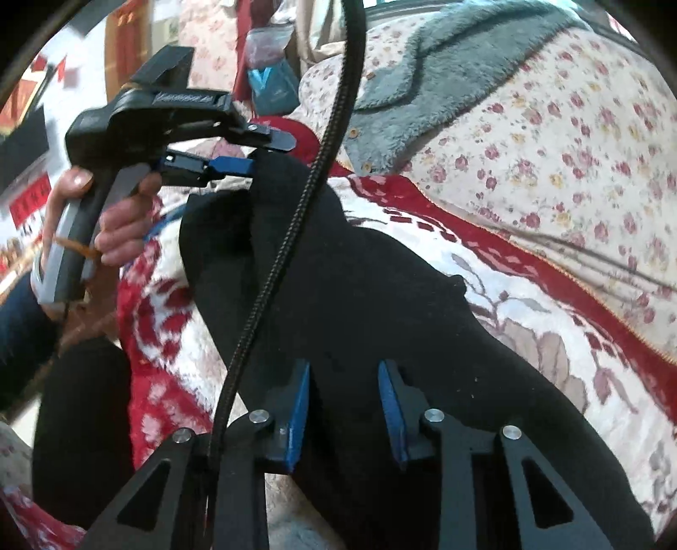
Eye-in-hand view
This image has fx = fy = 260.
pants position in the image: [381, 288]
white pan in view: no
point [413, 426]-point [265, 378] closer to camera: point [413, 426]
